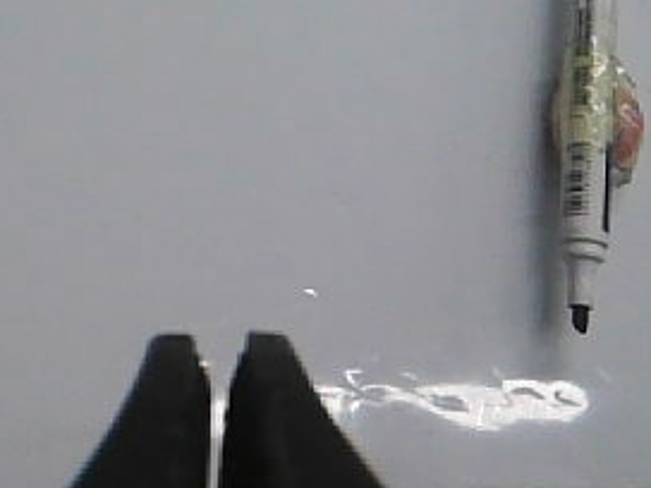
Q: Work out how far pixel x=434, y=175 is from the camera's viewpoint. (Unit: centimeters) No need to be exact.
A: 39 cm
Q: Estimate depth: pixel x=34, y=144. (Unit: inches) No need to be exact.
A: 15 in
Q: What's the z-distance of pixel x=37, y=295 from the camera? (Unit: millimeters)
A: 360 mm
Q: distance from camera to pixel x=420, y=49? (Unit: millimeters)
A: 397 mm
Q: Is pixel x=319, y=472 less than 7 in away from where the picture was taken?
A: yes
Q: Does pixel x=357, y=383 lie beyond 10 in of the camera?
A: yes
